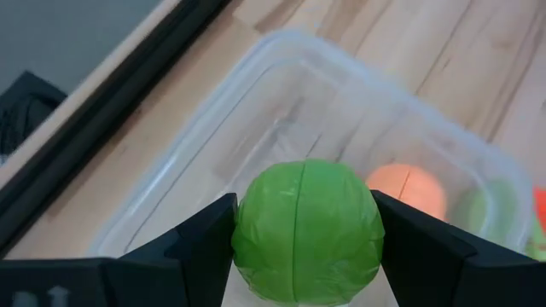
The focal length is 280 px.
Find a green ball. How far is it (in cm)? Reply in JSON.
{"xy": [304, 229], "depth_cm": 7.6}
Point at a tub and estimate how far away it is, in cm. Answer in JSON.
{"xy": [213, 162], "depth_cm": 19.9}
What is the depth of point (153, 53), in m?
0.199
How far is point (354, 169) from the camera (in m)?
0.207
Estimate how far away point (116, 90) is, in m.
0.191
